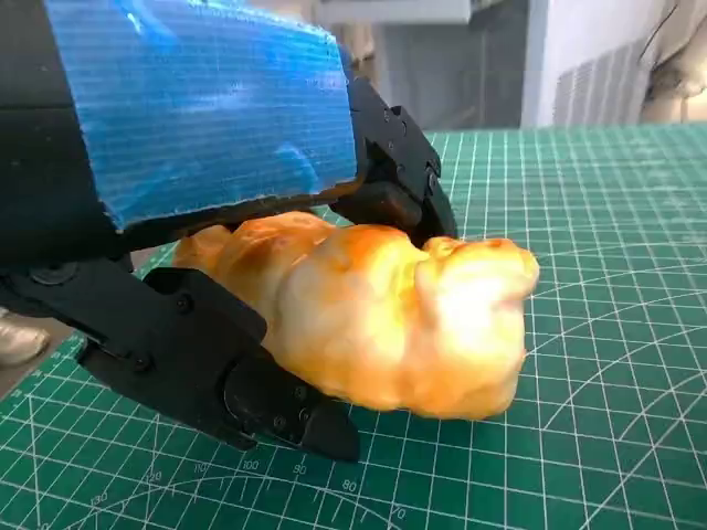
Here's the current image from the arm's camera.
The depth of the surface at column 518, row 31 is 114.6 centimeters.
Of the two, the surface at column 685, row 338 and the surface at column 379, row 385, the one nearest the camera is the surface at column 379, row 385.
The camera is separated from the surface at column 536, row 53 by 115.8 centimeters.
